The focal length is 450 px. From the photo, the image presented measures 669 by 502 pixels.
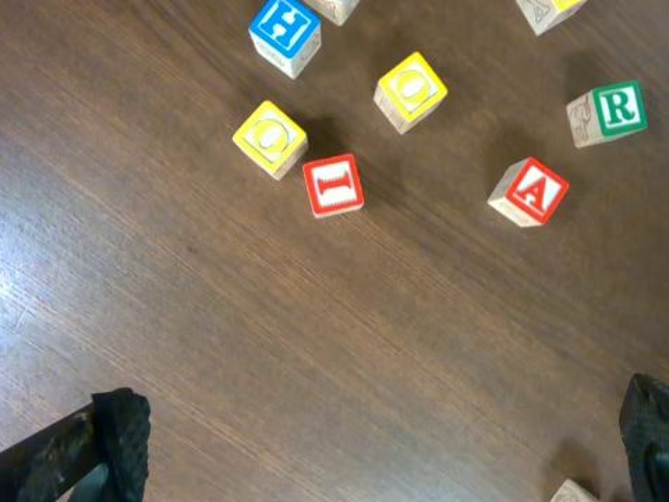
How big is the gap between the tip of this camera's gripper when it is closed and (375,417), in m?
0.208

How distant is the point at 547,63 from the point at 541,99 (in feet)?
0.081

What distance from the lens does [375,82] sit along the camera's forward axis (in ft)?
0.948

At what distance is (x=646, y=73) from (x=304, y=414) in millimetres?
322

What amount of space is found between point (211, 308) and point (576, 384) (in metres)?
0.243

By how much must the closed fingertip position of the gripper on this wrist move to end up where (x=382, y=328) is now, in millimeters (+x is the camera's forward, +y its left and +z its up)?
(194, -24, -16)

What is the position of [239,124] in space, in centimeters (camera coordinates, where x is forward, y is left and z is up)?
(28.9, 5.9, 7.9)

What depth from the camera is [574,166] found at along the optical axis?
0.288 metres

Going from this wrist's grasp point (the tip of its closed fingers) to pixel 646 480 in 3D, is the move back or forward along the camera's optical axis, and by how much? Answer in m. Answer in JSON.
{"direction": "back", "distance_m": 0.018}

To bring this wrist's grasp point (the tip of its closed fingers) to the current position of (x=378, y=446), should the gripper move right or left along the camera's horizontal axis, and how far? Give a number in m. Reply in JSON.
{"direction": "right", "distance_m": 0.022}

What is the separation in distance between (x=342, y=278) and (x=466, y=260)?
8.1 cm

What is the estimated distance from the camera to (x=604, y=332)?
288mm

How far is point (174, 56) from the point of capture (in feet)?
0.947

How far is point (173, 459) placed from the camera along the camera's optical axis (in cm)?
28.9

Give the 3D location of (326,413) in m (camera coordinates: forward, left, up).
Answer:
(0.289, 0.004, -0.103)

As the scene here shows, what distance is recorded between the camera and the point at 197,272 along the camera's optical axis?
11.37 inches

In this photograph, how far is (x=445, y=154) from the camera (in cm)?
28.9

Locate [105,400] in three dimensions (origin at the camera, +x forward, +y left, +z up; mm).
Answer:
(84, 41, -27)

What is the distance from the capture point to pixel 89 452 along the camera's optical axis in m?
0.074

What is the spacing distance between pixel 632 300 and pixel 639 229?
4.8 cm

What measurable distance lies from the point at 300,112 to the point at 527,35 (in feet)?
0.521

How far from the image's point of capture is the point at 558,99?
0.288 m
